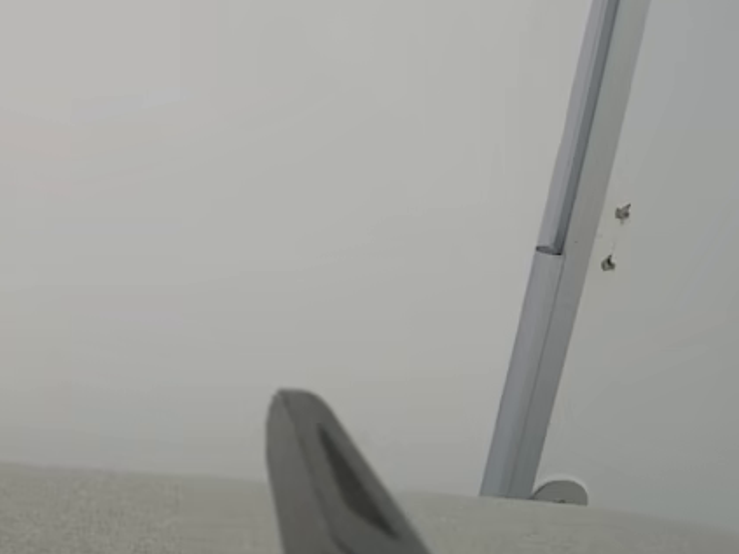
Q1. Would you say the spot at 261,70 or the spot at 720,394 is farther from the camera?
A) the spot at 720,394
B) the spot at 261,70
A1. A) the spot at 720,394

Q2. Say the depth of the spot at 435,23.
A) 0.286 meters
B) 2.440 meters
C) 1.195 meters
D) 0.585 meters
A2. D) 0.585 meters

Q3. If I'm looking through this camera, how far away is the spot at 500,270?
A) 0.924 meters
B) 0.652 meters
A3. B) 0.652 meters

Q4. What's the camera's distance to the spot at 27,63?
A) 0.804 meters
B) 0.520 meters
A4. B) 0.520 meters

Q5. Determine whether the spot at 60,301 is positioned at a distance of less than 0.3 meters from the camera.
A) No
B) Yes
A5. A) No

